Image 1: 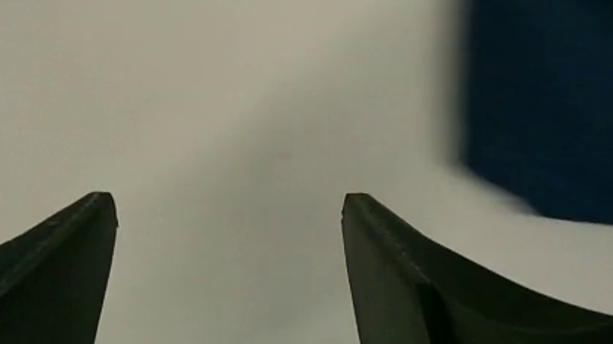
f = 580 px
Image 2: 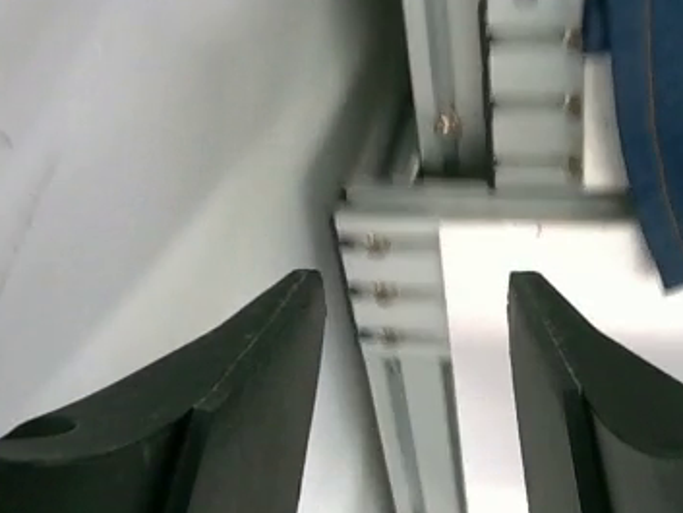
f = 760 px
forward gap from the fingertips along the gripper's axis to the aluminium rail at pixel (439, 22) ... 0.185 meters.
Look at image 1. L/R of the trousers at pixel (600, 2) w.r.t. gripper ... Right.
